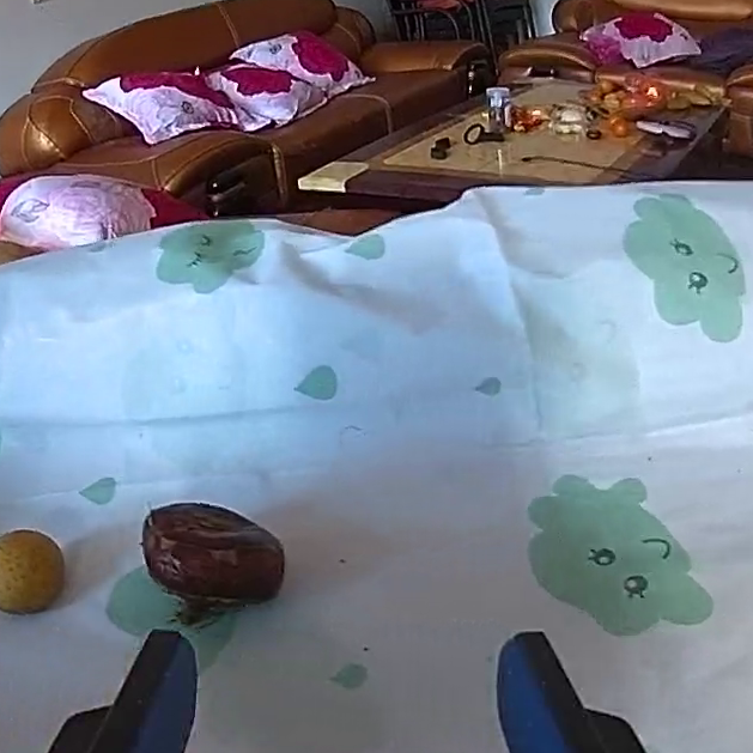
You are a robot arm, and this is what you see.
Prompt: Knock the dark brown wrinkled fruit @ x=211, y=556 into the rough tan round fruit @ x=24, y=572: which way does the rough tan round fruit @ x=24, y=572 go on camera, right or left? Answer in JSON.
Response: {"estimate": "left"}

Prompt: Sweeping a sheet leftward across the whole view, which ends up covered last: the dark brown wrinkled fruit @ x=211, y=556 or the rough tan round fruit @ x=24, y=572? Answer in JSON.
Response: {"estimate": "the rough tan round fruit"}

